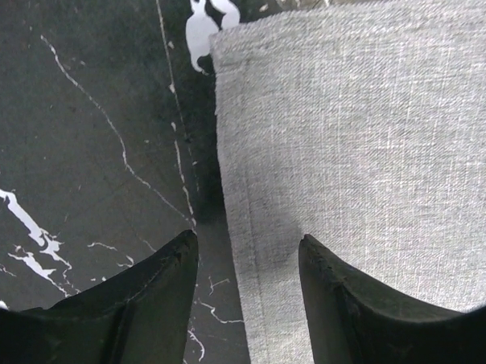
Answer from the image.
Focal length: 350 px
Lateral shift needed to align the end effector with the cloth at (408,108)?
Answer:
Right by 0.061 m
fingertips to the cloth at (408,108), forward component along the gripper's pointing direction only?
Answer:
0.026 m
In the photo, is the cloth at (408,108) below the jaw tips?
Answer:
No
